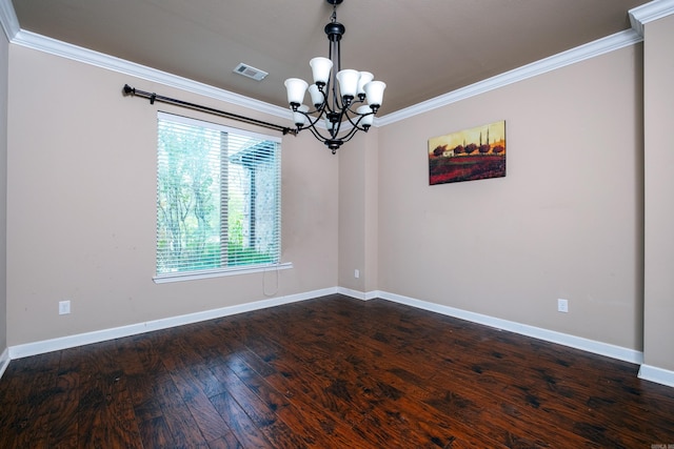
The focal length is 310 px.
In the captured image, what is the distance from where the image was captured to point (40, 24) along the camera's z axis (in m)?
2.44

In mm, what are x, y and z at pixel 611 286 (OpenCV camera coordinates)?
(2315, 524, 2623)

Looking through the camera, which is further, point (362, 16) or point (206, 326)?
point (206, 326)

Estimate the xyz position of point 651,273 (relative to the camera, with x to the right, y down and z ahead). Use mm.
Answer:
(2271, 358, 2246)

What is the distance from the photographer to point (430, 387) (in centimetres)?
213

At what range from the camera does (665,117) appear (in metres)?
2.19

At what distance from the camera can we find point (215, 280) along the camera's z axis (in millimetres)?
3658

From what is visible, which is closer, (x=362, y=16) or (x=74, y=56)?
(x=362, y=16)

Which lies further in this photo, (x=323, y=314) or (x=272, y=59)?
(x=323, y=314)

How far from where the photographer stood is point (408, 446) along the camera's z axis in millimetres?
1567

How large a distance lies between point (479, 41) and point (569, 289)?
235 centimetres

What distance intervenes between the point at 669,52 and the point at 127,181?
4.54 m

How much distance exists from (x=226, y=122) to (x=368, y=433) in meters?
3.47

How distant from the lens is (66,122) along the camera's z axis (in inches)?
109

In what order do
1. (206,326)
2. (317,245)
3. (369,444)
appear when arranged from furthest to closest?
(317,245), (206,326), (369,444)

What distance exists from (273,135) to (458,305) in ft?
10.4

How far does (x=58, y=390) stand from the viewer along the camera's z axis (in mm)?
2082

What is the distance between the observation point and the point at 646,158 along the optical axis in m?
2.27

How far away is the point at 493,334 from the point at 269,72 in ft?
11.5

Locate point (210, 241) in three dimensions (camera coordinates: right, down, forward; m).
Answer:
(-1.47, 0.20, 3.60)

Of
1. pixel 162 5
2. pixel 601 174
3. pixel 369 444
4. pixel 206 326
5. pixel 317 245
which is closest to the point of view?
pixel 369 444

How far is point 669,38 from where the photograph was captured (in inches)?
86.1

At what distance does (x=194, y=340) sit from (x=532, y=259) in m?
3.38
